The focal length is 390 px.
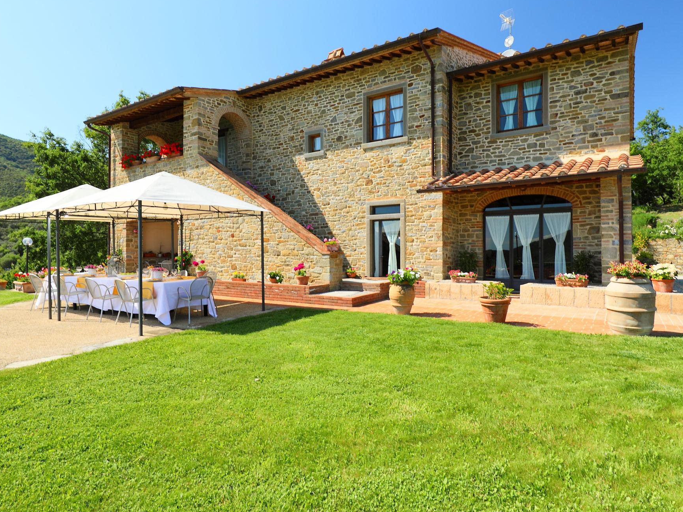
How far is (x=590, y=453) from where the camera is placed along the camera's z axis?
2.79 meters

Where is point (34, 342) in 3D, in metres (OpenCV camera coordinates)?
(-4.75, 1.34, 6.27)

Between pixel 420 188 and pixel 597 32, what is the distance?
5292 millimetres

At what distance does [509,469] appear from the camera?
103 inches

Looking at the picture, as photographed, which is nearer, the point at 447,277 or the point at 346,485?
the point at 346,485

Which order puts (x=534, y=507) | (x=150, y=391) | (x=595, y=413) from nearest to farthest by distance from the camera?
(x=534, y=507), (x=595, y=413), (x=150, y=391)

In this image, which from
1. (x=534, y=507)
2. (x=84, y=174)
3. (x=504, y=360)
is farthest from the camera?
(x=84, y=174)

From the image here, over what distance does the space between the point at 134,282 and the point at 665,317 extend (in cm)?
1044

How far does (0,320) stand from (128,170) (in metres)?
9.62

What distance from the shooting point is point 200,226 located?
1323 centimetres

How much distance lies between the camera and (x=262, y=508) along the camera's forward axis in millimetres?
2320

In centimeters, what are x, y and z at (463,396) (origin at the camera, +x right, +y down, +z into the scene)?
(118, 135, 378)

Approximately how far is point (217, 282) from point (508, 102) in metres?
9.84

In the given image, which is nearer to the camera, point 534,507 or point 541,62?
point 534,507

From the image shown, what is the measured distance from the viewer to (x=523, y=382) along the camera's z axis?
4.12 meters

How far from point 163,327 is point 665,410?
24.2 ft

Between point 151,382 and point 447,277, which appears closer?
point 151,382

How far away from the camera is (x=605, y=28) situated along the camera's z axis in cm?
884

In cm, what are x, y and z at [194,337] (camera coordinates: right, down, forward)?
(-236, 130, 642)

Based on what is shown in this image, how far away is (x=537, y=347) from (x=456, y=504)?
372 centimetres

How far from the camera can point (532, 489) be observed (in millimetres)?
2433

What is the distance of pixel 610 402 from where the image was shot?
142 inches

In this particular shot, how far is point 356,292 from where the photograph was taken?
10663 millimetres
